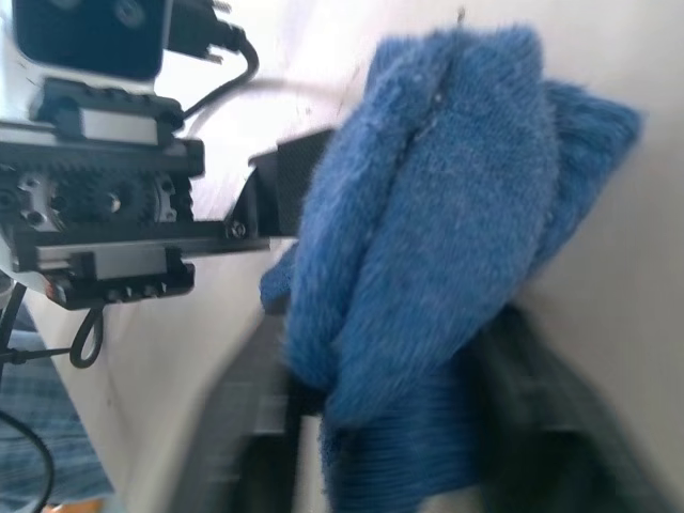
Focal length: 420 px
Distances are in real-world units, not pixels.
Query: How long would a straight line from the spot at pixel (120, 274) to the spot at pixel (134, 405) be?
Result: around 15.1 cm
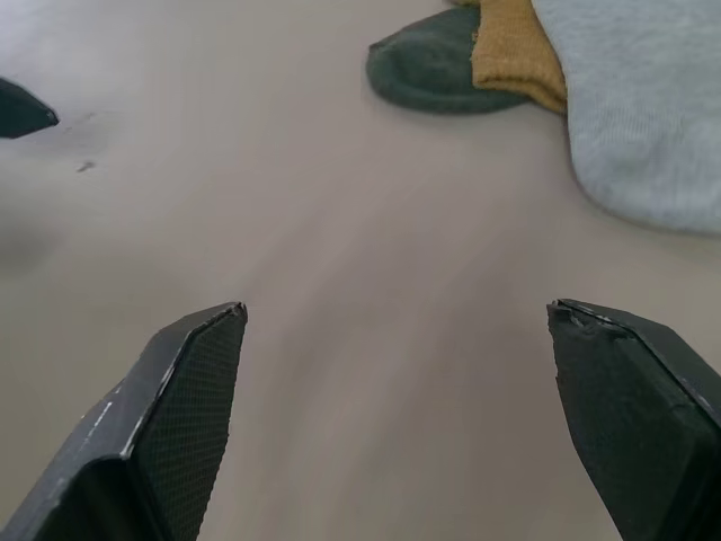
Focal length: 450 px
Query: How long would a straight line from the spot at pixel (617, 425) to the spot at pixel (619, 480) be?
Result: around 0.9 cm
